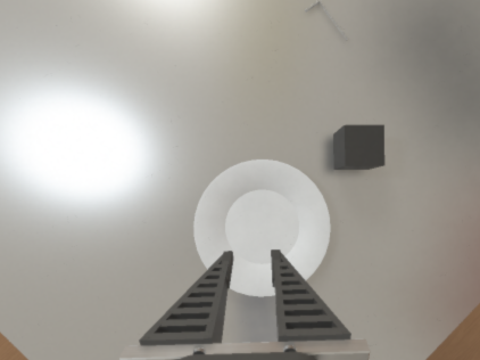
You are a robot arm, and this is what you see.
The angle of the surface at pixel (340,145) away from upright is 2 deg.
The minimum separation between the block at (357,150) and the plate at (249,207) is 3.1 centimetres.
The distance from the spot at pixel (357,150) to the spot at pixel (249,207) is 13.2 centimetres.
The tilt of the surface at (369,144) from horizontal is 0 deg.
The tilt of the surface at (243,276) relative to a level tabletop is 15 deg.
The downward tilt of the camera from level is 85 deg.
